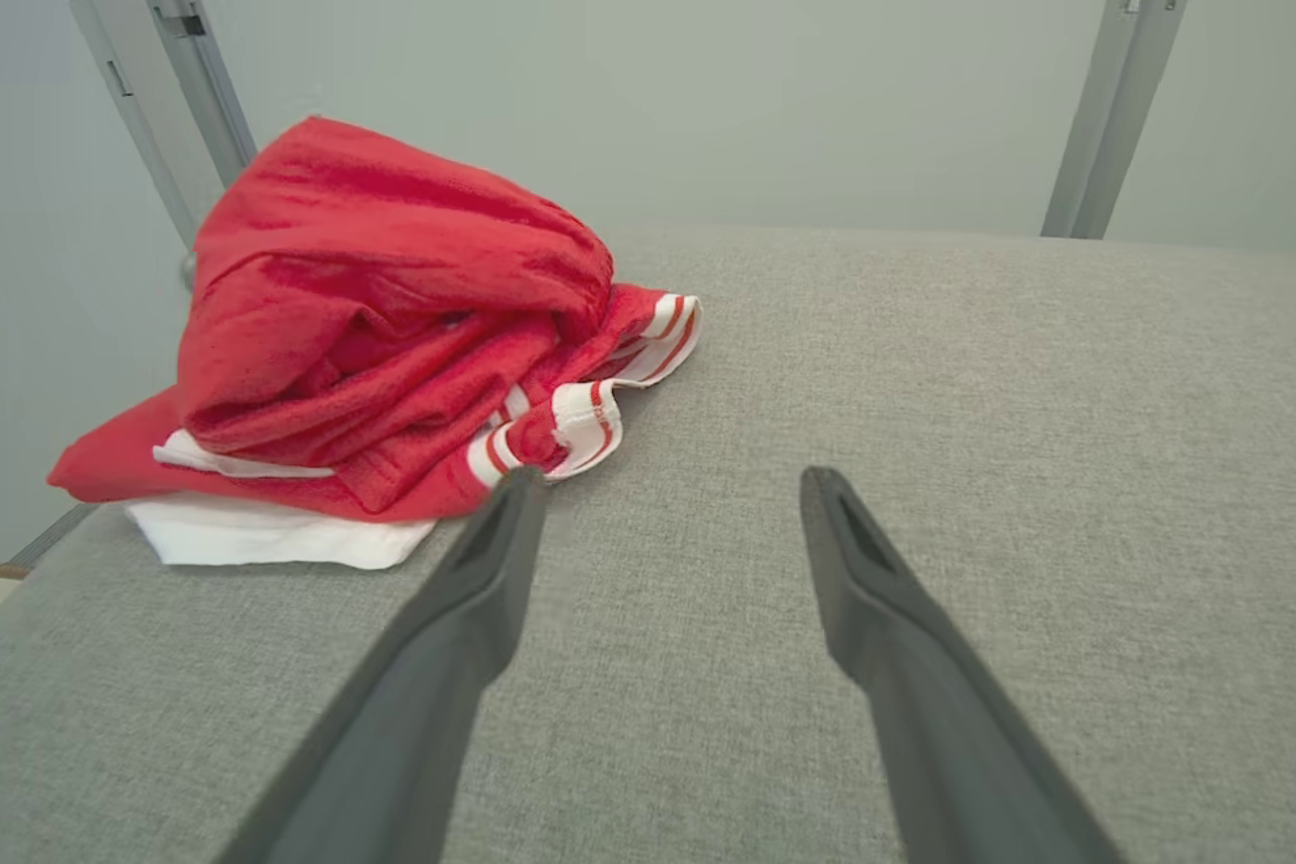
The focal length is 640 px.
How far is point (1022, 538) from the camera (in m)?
0.194
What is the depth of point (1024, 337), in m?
0.275
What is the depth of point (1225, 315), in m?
0.282
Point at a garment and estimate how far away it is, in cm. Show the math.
Location: (368, 329)
Endpoints: (265, 563), (516, 185)
Size in pixels = √((516 − 265)² + (563 − 185)²) = 454 px
True size ≈ 15.7 cm
Depth = focal length × true size / size in pixels = 640 × 15.7 / 454 = 22.1 cm
